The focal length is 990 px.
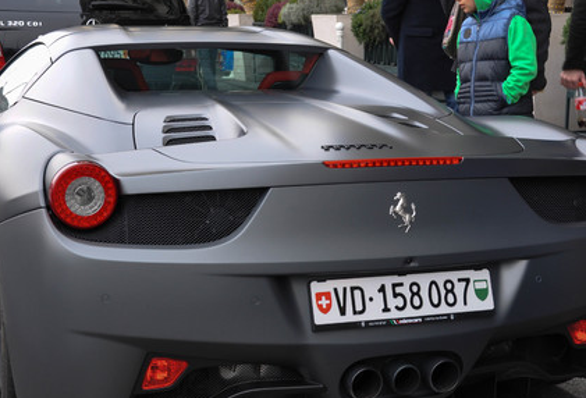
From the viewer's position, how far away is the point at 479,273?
2702 mm

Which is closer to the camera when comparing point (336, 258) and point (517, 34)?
point (336, 258)

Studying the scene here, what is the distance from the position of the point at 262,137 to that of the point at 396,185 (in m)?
0.42

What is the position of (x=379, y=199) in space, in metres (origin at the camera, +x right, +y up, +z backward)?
(0.23, 0.00, -2.62)

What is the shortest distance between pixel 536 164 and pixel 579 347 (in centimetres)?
56

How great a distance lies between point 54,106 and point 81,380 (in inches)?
43.3

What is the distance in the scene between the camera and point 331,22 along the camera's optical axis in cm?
1409

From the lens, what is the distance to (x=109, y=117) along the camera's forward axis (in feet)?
9.95

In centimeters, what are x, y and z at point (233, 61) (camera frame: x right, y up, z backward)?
(-23, 53, -384)

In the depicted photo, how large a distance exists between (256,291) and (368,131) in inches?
26.4

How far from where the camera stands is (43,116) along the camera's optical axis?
3199 millimetres

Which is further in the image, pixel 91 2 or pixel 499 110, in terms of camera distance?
pixel 91 2

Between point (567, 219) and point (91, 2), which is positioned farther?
point (91, 2)

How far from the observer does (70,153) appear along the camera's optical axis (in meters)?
2.63

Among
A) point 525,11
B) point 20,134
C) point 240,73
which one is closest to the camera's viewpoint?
point 20,134

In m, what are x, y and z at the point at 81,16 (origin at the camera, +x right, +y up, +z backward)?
(-1.75, 1.52, -8.13)

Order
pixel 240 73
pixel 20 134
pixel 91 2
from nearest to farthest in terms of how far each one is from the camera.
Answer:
1. pixel 20 134
2. pixel 240 73
3. pixel 91 2

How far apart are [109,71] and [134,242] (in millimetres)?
1219

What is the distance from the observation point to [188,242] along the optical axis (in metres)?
2.53

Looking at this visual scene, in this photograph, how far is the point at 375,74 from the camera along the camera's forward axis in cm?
383

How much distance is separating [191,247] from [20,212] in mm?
509

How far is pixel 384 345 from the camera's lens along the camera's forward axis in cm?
259

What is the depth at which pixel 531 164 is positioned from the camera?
111 inches
